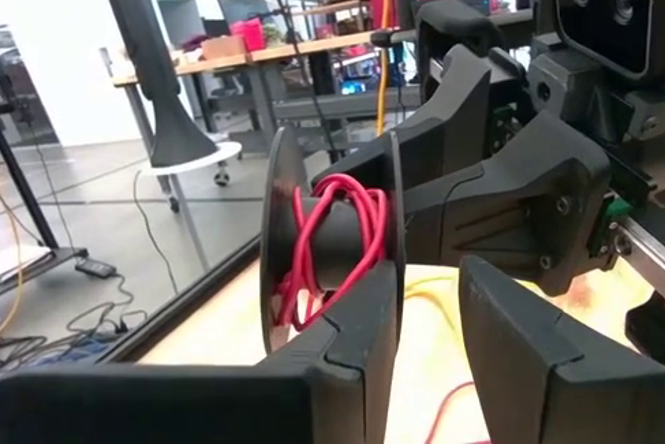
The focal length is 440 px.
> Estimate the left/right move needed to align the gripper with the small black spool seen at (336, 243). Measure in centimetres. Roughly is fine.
left 3
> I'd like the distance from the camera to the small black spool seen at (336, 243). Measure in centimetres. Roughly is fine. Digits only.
13
